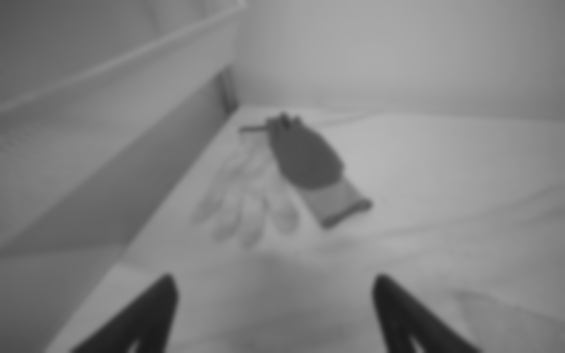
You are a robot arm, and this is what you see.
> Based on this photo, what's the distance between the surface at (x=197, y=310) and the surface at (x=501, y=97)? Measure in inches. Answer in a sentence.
Between the surface at (x=197, y=310) and the surface at (x=501, y=97), the distance is 22.0 inches.
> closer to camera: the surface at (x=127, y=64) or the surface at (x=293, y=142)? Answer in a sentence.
Out of the surface at (x=127, y=64) and the surface at (x=293, y=142), closest to the camera is the surface at (x=127, y=64).
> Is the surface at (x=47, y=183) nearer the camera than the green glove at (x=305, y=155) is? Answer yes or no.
Yes
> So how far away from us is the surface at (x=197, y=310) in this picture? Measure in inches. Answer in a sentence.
By my estimate, the surface at (x=197, y=310) is 7.4 inches from the camera.
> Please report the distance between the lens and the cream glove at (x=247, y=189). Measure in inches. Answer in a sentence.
Seen from the camera, the cream glove at (x=247, y=189) lies at a depth of 10.8 inches.
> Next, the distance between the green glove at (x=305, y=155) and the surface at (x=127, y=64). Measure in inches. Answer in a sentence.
The straight-line distance between the green glove at (x=305, y=155) and the surface at (x=127, y=64) is 8.4 inches.
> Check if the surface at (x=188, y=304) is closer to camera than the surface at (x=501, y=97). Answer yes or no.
Yes
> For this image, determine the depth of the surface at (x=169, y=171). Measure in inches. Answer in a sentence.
The surface at (x=169, y=171) appears at a camera distance of 12.6 inches.
